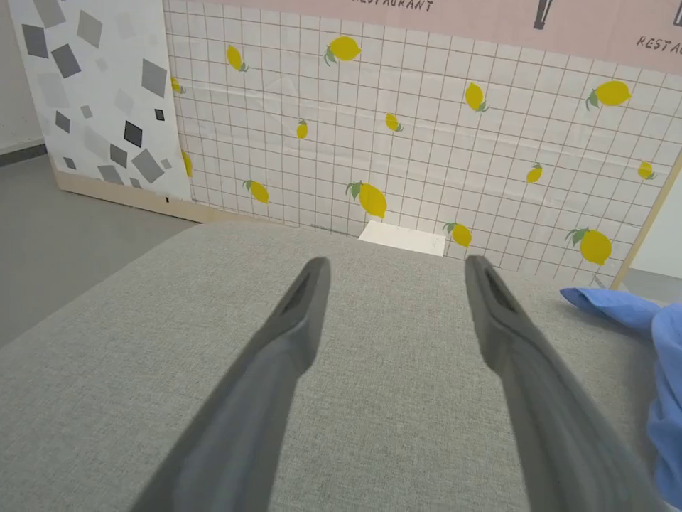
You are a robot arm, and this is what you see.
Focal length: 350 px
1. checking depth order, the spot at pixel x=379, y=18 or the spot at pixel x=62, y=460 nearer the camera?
the spot at pixel x=62, y=460
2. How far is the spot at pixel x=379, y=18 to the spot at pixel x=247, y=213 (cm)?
66.0 centimeters
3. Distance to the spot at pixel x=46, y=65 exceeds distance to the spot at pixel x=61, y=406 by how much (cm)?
81.4 centimeters
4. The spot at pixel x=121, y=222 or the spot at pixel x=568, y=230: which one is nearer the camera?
the spot at pixel x=568, y=230
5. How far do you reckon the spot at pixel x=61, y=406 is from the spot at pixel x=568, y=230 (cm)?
95.9 centimeters
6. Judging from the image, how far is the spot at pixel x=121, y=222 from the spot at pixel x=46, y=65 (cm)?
49.6 centimeters
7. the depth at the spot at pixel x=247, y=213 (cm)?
111.8 centimeters
